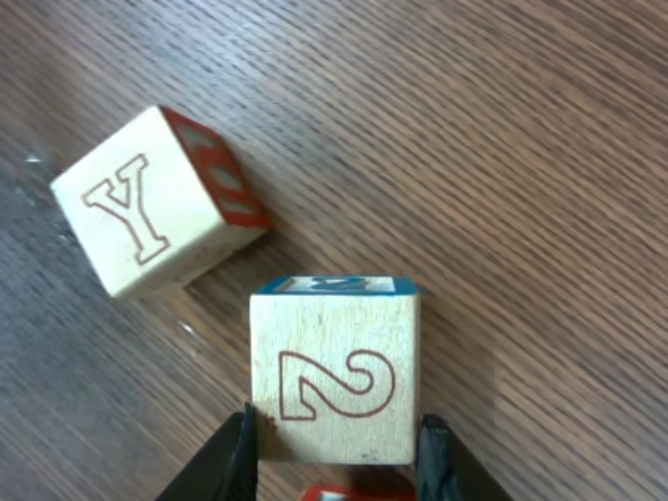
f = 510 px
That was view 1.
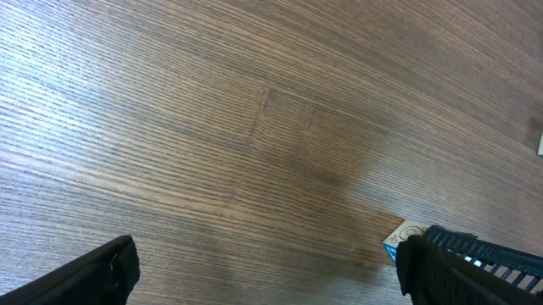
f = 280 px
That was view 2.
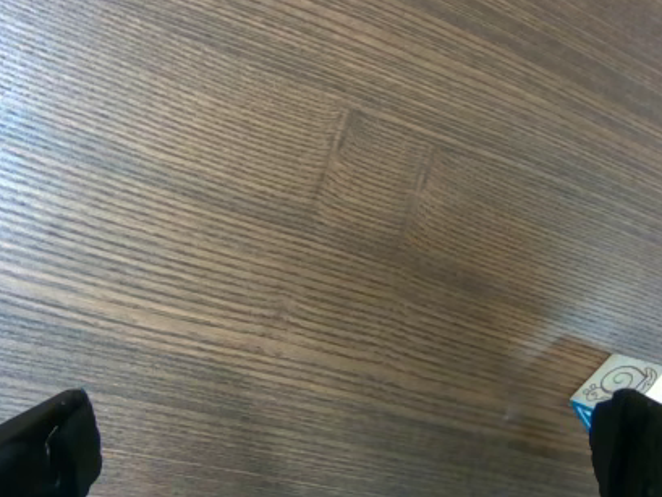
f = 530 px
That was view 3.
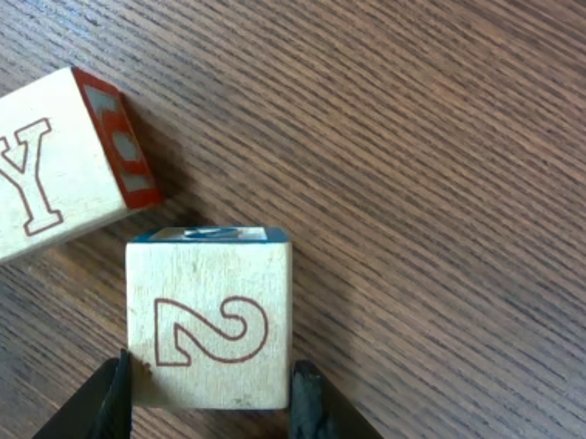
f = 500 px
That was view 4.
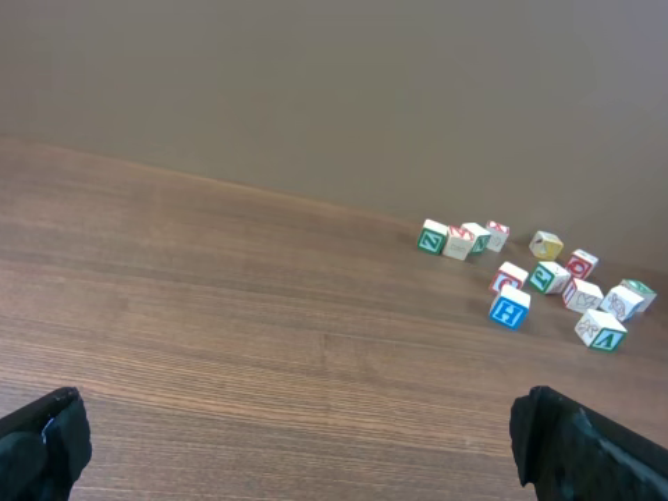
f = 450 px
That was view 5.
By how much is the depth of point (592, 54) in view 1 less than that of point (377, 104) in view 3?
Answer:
8.1 centimeters
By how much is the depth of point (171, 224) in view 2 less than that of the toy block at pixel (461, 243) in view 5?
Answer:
40.3 centimeters
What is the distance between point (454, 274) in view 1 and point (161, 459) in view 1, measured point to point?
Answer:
about 9.2 centimeters
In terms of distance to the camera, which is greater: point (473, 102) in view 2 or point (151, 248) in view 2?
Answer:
point (473, 102) in view 2
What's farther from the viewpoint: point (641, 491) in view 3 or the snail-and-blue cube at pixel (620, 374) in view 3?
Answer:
the snail-and-blue cube at pixel (620, 374) in view 3
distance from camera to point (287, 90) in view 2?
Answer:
about 20.1 centimeters
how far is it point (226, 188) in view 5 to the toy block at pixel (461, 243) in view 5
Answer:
about 30.8 centimeters
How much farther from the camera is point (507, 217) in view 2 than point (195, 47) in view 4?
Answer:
15.6 centimeters
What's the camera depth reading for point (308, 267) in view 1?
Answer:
about 12.8 centimeters
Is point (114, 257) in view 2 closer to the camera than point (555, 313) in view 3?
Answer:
yes
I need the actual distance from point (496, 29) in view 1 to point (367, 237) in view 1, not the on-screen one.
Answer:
about 5.7 centimeters
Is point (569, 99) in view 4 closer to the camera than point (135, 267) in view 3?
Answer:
yes
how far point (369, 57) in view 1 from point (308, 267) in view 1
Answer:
about 5.3 centimeters
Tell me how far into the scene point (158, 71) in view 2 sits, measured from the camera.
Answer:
about 17.4 centimeters
